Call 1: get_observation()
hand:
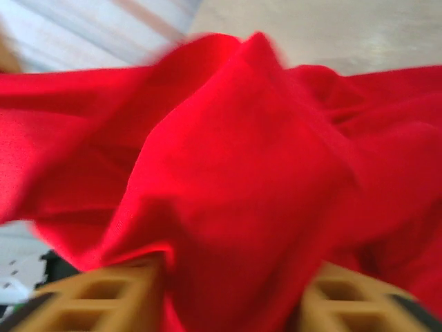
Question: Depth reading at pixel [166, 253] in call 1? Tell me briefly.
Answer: The depth is 8.1 centimetres.

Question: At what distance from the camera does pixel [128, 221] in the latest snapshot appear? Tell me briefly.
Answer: Estimated at 7.5 centimetres.

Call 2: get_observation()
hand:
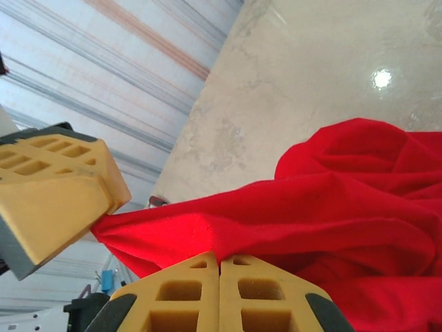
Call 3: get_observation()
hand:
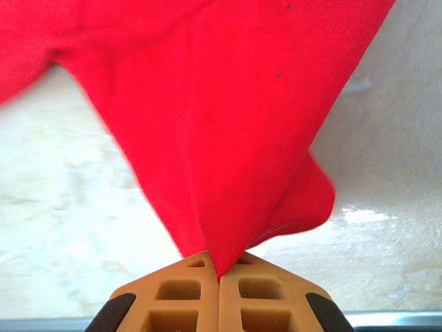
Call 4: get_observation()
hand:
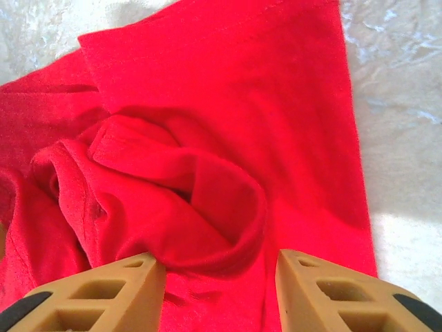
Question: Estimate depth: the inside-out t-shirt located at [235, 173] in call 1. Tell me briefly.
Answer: I'd estimate 7.6 centimetres.

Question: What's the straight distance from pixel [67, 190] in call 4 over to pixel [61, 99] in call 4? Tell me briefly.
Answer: Somewhere around 5.7 centimetres.

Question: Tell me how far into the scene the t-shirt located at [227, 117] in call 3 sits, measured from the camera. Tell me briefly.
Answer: 13.7 centimetres from the camera.

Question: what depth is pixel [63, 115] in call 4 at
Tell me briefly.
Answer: That's 14.9 centimetres.

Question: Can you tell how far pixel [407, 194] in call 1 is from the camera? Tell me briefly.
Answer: It's roughly 17.4 centimetres from the lens.

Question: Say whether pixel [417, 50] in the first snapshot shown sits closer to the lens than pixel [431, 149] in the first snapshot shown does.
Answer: No.

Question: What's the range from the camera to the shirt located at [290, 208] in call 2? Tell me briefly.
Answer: About 11.8 centimetres from the camera.

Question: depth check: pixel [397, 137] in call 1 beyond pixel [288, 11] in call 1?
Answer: No.

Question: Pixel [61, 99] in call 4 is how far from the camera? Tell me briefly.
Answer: The camera is 14.8 centimetres from pixel [61, 99] in call 4.

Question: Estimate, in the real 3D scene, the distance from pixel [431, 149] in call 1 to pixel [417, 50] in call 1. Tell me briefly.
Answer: About 12.3 centimetres apart.

